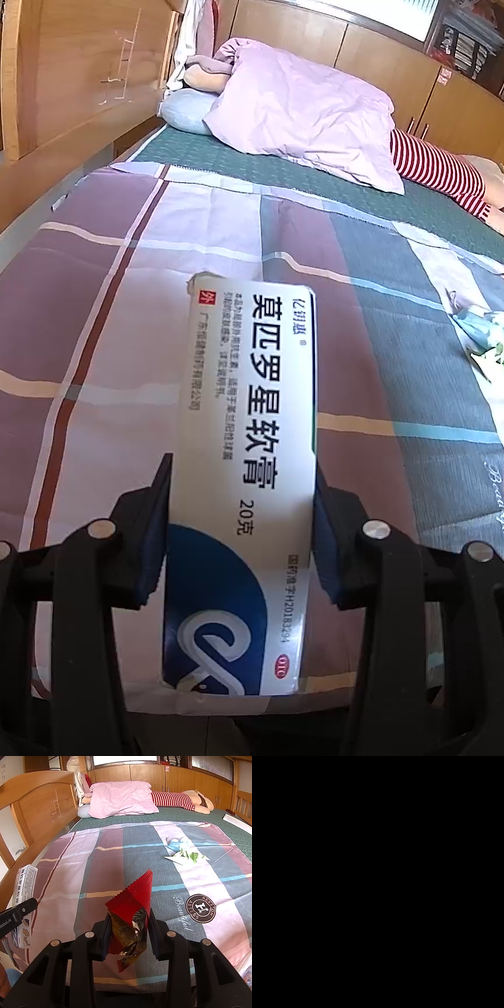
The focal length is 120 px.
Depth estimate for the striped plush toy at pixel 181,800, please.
793 millimeters

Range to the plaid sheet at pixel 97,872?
351 millimeters

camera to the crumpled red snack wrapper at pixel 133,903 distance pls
100 millimeters

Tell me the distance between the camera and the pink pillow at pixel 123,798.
697 millimeters

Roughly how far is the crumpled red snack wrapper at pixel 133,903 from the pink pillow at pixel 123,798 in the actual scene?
851 millimeters

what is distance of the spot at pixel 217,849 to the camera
382 millimeters

